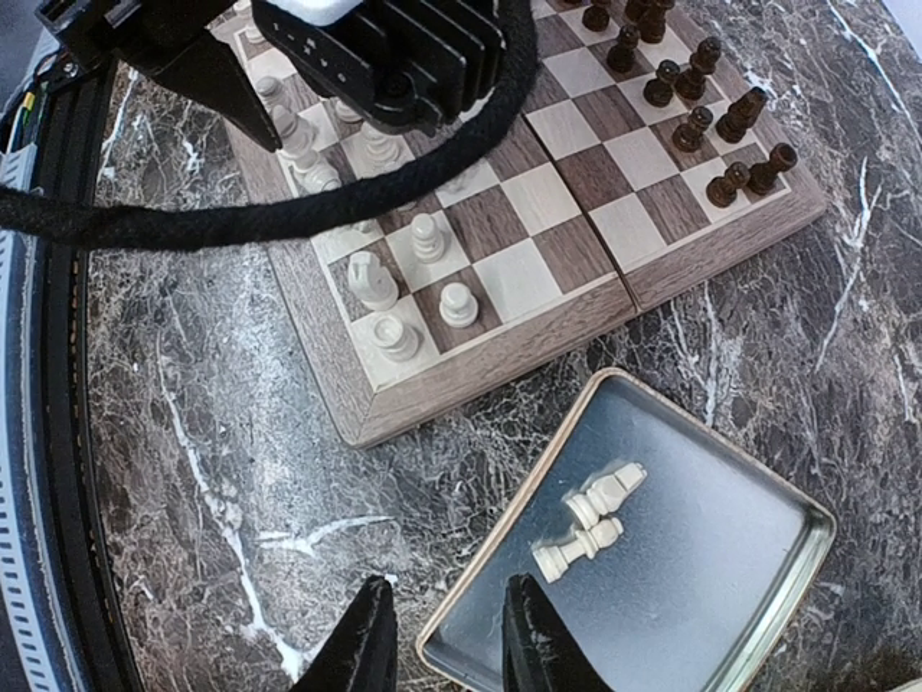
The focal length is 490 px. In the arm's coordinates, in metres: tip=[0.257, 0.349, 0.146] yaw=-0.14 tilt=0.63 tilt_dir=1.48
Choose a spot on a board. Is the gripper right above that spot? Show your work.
Board: at (584, 222)
Spot straight below the gripper: (461, 507)
Gap right in the picture ≈ 0.060 m
Gap up in the picture ≈ 0.130 m
Picture right, in the arm's axes = (cos(yaw), sin(yaw)) = (cos(-0.14), sin(-0.14)) = (0.990, -0.140)
Picture up, in the arm's axes = (-sin(yaw), cos(yaw)) = (0.140, 0.990)
Move = gap right × picture right + gap up × picture up = 0.060 × (0.990, -0.140) + 0.130 × (0.140, 0.990) = (0.078, 0.120) m
Goal = tip + move = (0.257, 0.349) + (0.078, 0.120) = (0.335, 0.469) m
Length of the move = √(0.078² + 0.120²) = 0.143 m
Lined up (within 0.02 m)? 0.143 ≥ 0.02, so no
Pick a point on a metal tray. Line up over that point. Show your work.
Metal tray: at (680, 609)
Spot straight below the gripper: (461, 507)
Gap right in the picture ≈ 0.113 m
Gap up in the picture ≈ -0.061 m
Picture right, in the arm's axes = (cos(yaw), sin(yaw)) = (cos(-0.14), sin(-0.14)) = (0.990, -0.140)
Picture up, in the arm's axes = (-sin(yaw), cos(yaw)) = (0.140, 0.990)
Move = gap right × picture right + gap up × picture up = 0.113 × (0.990, -0.140) + (-0.061) × (0.140, 0.990) = (0.103, -0.076) m
Goal = tip + move = (0.257, 0.349) + (0.103, -0.076) = (0.360, 0.273) m
Length of the move = √(0.103² + (-0.076)²) = 0.128 m
Lined up before the move (within 0.02 m)? 0.128 ≥ 0.02, so no
